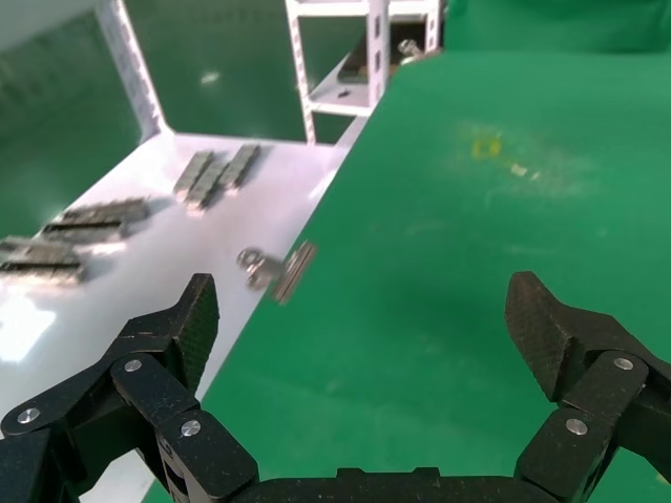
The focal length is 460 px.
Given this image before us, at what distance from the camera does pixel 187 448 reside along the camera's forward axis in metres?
0.081

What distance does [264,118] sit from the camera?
98.48 inches

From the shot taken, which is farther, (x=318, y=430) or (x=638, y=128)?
(x=638, y=128)

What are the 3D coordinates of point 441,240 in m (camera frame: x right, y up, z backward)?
(0.098, 0.010, -0.426)

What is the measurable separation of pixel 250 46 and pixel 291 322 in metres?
3.268

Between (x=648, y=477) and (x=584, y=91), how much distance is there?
0.499 metres

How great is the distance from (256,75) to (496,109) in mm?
2580

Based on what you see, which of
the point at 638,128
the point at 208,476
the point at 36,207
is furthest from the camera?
the point at 36,207

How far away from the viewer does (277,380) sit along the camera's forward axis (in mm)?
335

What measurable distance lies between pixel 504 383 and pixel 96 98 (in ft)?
10.919

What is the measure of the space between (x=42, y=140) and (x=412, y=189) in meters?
2.867

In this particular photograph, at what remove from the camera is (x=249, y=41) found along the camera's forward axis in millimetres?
3282

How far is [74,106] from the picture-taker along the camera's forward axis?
9.554ft

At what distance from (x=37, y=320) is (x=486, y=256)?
517 mm

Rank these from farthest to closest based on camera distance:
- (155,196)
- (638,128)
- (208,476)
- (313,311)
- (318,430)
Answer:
1. (155,196)
2. (638,128)
3. (313,311)
4. (318,430)
5. (208,476)

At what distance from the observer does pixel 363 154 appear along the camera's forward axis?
54.3 centimetres

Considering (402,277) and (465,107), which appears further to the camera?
(465,107)

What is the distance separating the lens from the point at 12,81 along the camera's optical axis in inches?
121.43

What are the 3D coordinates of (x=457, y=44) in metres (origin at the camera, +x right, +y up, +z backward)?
(0.324, 0.552, -1.224)

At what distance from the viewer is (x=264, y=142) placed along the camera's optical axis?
2.649ft

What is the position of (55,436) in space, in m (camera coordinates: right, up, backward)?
(-0.056, -0.037, -0.089)

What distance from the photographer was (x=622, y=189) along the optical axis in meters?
0.458

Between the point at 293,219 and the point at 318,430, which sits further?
the point at 293,219
